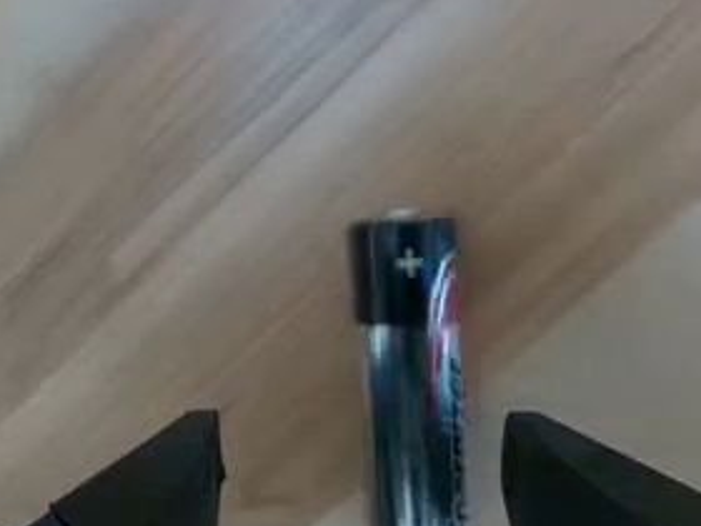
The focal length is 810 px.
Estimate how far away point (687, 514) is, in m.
0.075
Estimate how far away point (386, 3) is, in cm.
10.6
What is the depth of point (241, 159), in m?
0.114
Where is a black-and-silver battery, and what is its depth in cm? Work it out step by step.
Position in the image: (406, 244)
Edge pixels: (368, 402), (460, 398)
Size in the image = √((460 - 368)² + (402 - 398)²) = 92 px
Actual size ≈ 1.2 cm
Distance from the camera = focal length × actual size / size in the image = 810 × 1.2 / 92 = 10.6 cm
